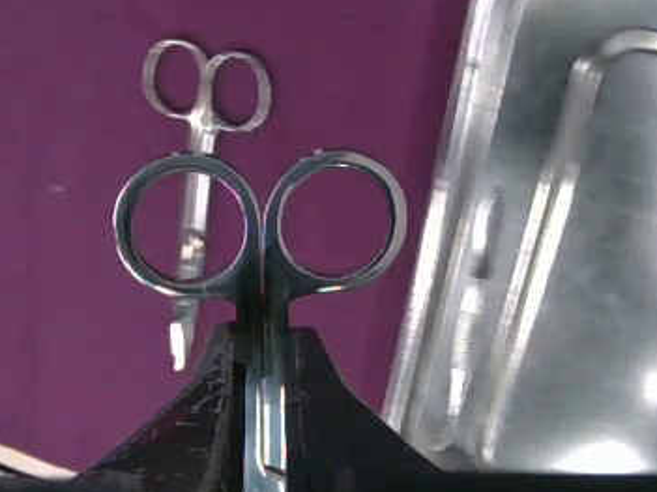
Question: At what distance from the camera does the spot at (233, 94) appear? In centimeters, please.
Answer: 26.5 cm

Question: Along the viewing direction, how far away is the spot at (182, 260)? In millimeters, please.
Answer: 295 mm

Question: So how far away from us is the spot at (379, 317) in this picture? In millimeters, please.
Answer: 280 mm

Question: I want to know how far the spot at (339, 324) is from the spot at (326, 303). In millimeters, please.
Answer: 10 mm

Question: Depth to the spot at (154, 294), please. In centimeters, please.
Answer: 30.6 cm

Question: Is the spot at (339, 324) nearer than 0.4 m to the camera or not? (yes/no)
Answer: yes

